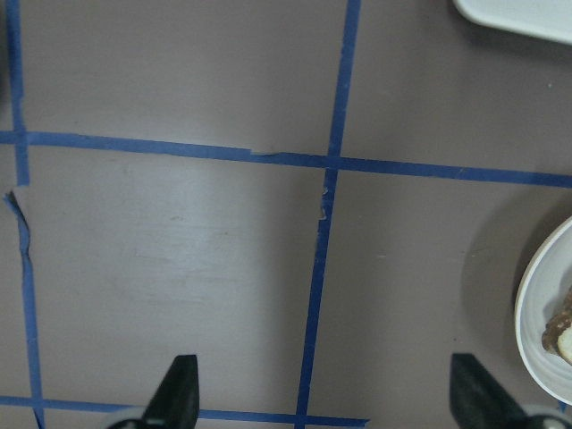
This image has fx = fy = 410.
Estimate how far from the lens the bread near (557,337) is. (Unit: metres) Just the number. 0.343
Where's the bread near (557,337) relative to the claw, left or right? right
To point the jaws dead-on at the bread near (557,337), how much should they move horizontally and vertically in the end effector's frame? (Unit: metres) right: 0.209, down: 0.064
